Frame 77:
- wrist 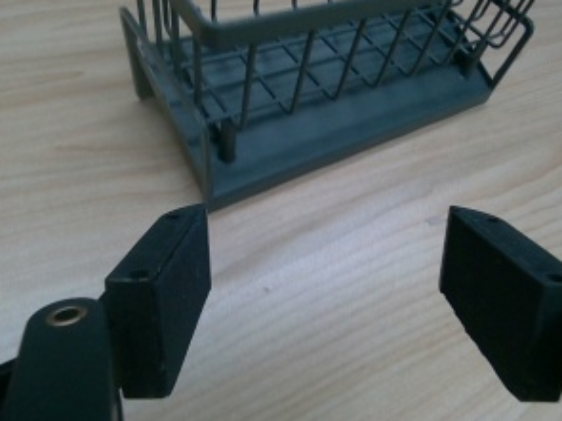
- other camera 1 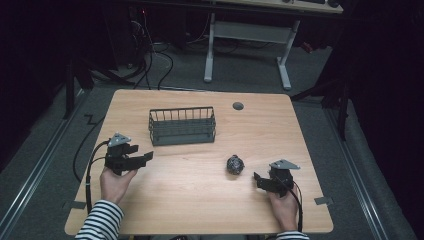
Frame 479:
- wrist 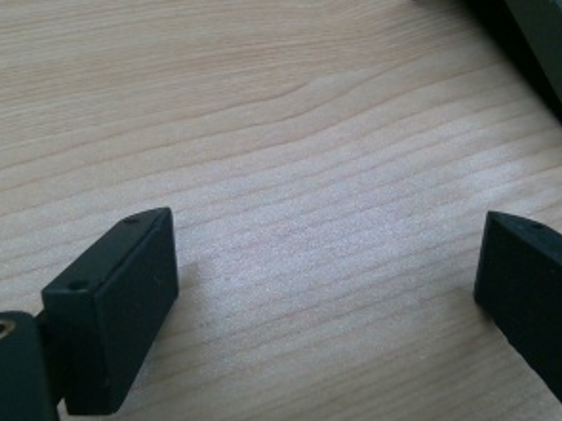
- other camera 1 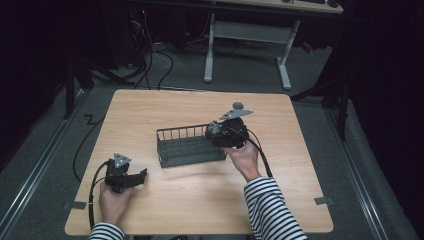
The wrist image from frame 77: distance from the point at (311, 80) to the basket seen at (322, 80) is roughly 0.7 centimetres
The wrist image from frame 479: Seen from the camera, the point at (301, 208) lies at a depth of 11.7 centimetres.
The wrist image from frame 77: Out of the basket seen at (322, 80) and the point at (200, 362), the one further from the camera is the basket seen at (322, 80).
